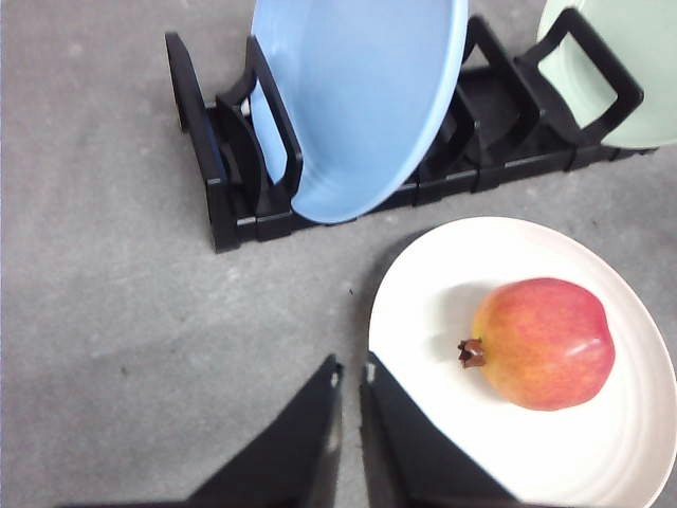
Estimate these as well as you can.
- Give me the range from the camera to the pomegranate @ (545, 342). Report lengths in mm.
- 262mm
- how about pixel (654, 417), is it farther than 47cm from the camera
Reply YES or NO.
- NO
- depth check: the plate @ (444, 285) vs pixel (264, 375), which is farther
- the plate @ (444, 285)
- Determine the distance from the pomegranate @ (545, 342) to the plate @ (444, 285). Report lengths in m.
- 0.093m
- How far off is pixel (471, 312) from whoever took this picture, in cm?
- 34.0cm
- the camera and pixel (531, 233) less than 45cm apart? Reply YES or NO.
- YES
